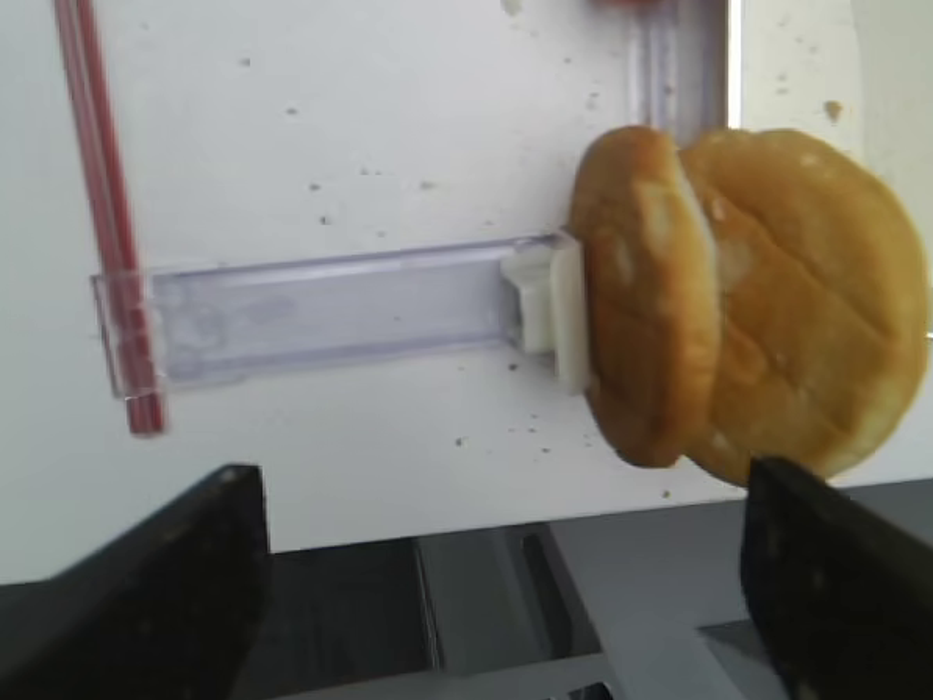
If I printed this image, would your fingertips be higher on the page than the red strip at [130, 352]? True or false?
false
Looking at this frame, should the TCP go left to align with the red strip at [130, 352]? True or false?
true
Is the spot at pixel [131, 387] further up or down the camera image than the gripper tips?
up
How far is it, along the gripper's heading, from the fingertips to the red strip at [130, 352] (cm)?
about 12.4 cm
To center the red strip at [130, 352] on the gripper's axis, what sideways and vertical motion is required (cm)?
left: 11.7 cm, down: 2.2 cm
